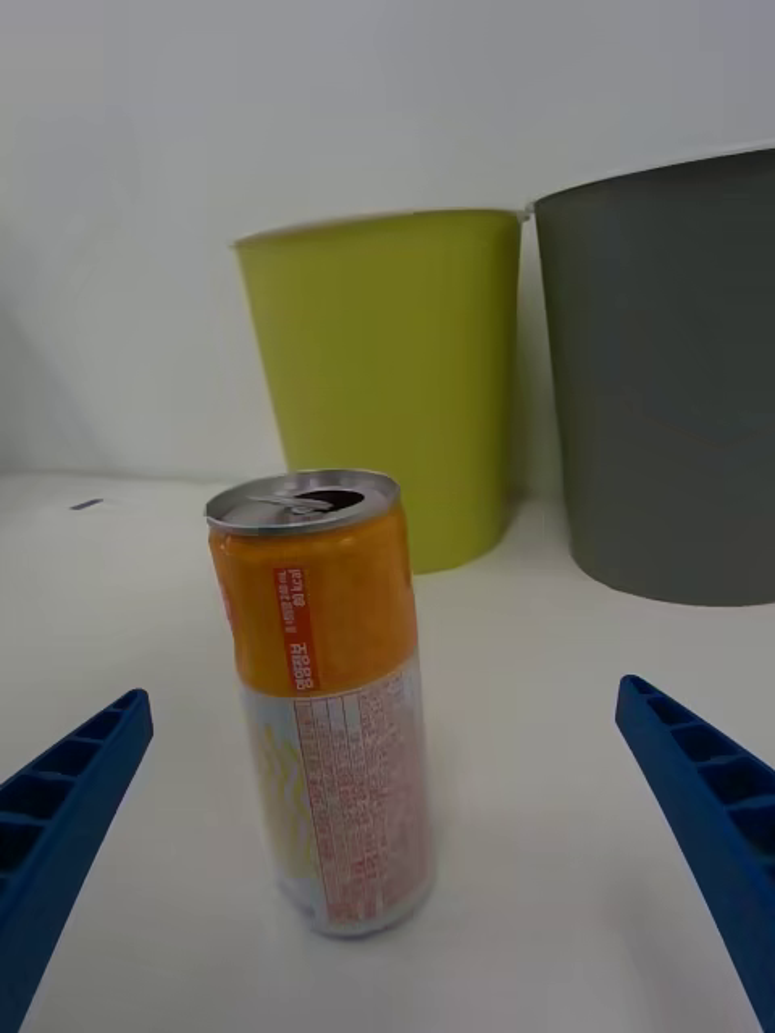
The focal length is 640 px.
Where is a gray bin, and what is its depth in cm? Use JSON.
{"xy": [666, 376], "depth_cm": 32.1}
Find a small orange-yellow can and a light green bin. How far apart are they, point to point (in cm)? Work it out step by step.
Small orange-yellow can: pixel (330, 699), depth ≈ 15.9 cm
Light green bin: pixel (389, 381), depth ≈ 39.1 cm
Offset across the image ≈ 13.2 cm
Depth offset = 39.1 - 15.9 = 23.2 cm
Straight-line distance = sqrt(offset across the image^2 + depth offset^2) = sqrt(13.2^2 + 23.2^2) = 26.7 cm
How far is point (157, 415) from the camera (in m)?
0.743
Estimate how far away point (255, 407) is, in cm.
67.7
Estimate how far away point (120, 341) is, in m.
0.716
